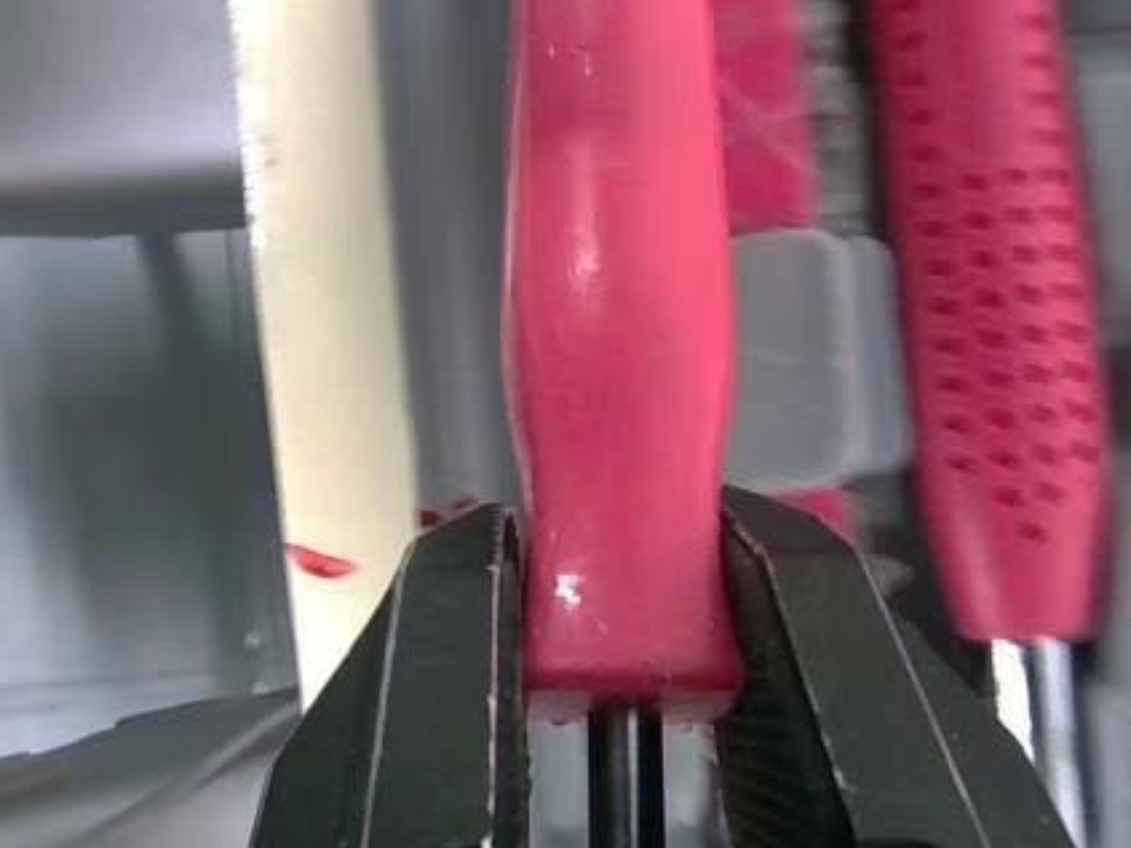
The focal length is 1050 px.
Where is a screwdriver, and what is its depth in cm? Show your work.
Pixel: (621, 359)
Edges: (524, 484), (719, 481)
Apparent size = sqrt((719 - 524)^2 + (484 - 481)^2) = 195 px
Real size ≈ 1.6 cm
Depth = focal length * real size / apparent size = 1050 * 1.6 / 195 = 8.6 cm
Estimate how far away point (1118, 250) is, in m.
0.12
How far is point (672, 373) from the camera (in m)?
0.08
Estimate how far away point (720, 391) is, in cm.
8.7
